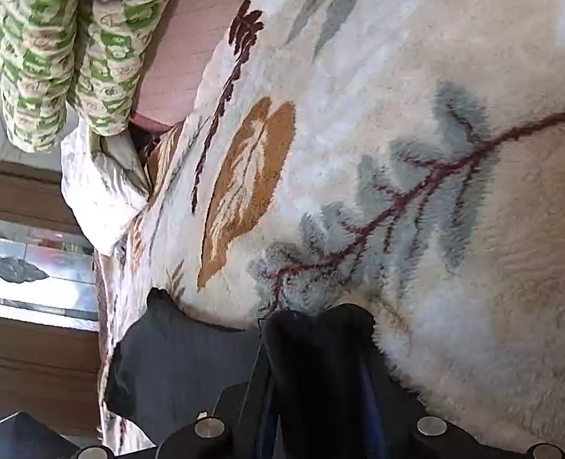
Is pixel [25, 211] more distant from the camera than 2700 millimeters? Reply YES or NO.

NO

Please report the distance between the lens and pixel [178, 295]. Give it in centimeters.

Around 37.3 centimeters

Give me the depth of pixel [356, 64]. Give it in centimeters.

Around 16.5 centimeters

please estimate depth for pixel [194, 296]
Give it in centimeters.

Around 32.6 centimeters

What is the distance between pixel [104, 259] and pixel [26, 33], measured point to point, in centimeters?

Around 78.2 centimeters

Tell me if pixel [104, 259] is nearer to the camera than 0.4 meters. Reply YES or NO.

NO

